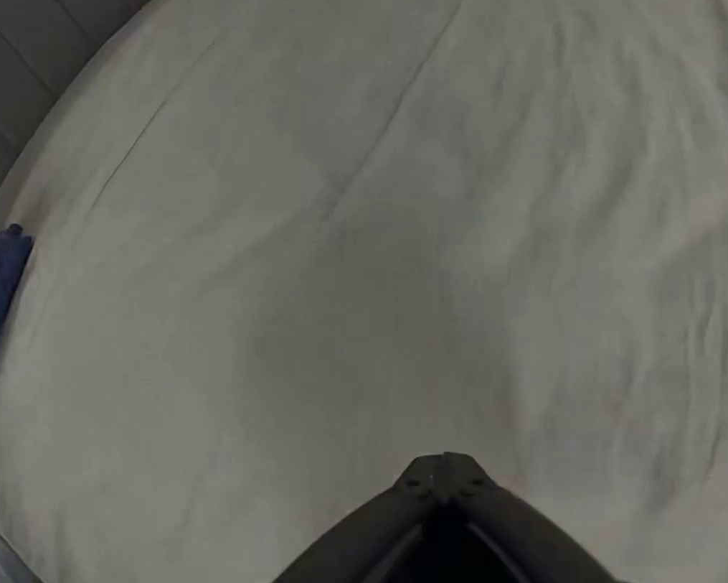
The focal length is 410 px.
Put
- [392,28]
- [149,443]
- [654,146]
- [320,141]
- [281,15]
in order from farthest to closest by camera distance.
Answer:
[281,15] → [392,28] → [320,141] → [149,443] → [654,146]

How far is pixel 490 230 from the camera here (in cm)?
17.0

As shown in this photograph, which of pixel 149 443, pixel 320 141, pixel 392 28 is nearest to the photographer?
pixel 149 443

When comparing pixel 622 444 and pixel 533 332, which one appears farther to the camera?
pixel 533 332

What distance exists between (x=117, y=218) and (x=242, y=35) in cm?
22.7

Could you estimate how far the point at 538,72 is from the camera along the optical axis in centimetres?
20.4

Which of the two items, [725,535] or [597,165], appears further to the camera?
[597,165]

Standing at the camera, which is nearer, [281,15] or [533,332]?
[533,332]

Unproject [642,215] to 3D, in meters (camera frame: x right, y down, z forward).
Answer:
(0.120, -0.034, 0.147)

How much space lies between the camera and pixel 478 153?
191mm

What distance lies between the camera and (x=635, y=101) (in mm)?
173

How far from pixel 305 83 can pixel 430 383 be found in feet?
0.76

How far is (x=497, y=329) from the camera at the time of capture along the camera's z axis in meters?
0.15

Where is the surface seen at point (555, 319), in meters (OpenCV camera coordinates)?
(0.073, 0.011, 0.144)

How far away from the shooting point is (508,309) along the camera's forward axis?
0.15 metres

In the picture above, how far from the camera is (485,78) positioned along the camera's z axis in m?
0.21

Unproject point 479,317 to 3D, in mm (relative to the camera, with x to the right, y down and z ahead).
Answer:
(45, 10, 156)

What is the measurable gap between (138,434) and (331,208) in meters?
0.16

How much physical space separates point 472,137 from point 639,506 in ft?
0.61

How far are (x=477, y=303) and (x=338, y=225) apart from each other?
0.08 metres

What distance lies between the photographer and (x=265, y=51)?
1.060ft

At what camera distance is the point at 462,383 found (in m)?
0.15

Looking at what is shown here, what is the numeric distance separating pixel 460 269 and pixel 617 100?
0.14 m
